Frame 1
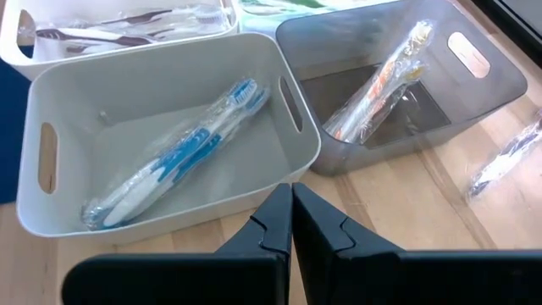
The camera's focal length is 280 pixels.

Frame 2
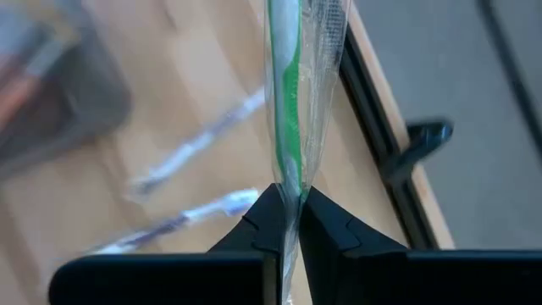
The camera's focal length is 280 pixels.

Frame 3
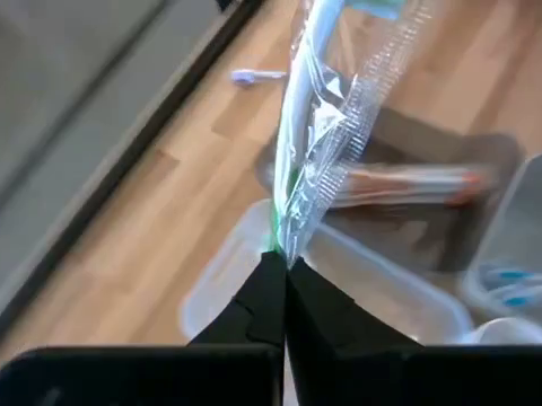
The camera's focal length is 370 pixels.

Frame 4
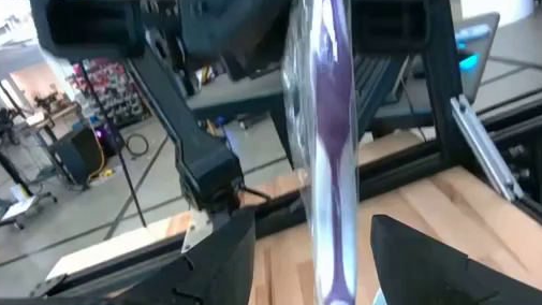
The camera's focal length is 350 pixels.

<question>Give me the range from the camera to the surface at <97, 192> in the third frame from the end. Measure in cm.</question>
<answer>24.2</answer>
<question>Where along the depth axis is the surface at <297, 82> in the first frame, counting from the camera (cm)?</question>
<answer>22.1</answer>
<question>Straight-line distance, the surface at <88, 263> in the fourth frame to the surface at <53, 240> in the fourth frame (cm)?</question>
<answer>290.8</answer>
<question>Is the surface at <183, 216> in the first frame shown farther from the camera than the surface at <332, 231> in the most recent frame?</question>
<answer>yes</answer>
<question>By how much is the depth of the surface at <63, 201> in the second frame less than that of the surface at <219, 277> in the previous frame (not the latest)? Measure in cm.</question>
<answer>10.4</answer>
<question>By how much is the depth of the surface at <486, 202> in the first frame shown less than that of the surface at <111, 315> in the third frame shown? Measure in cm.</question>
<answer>12.3</answer>
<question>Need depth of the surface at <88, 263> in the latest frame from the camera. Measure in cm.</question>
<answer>64.5</answer>
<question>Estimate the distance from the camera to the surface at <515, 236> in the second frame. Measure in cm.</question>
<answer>115.3</answer>
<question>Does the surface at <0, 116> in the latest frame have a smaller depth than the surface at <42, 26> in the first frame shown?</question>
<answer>no</answer>
